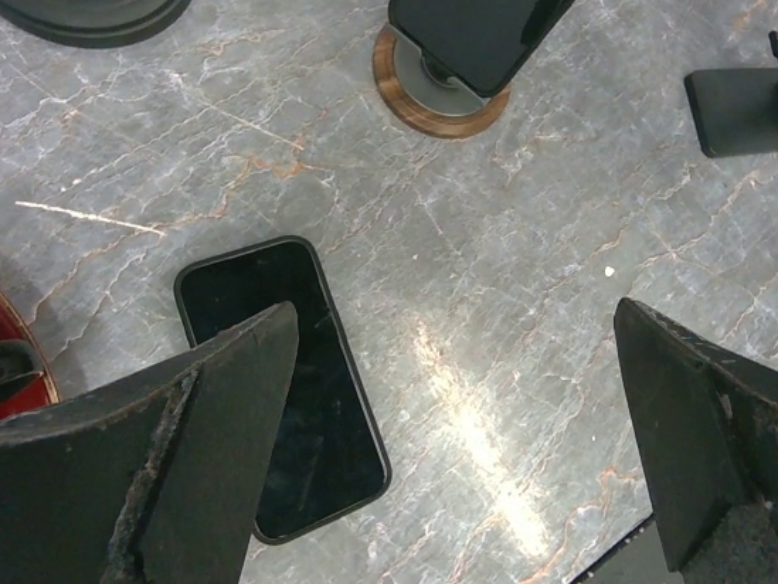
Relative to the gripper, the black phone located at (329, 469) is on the left.
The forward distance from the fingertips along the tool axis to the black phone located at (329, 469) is 14 mm.
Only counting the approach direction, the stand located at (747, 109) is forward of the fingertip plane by 281 mm.
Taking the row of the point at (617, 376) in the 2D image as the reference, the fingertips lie above it.
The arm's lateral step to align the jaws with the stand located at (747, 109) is 229 mm right.
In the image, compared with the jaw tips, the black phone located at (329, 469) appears lower.
